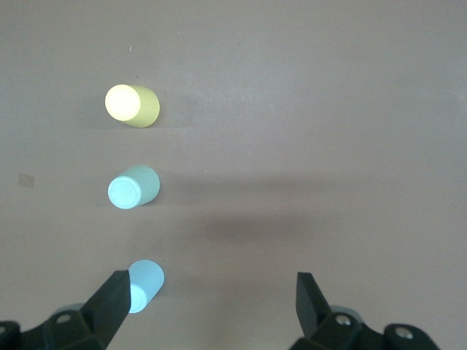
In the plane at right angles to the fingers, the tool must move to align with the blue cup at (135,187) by 0.15m to the left and 0.01m up.
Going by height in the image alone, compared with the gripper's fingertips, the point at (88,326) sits lower.
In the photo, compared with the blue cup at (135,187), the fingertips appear lower.
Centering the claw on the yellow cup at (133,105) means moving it 0.15m to the left and 0.14m up.
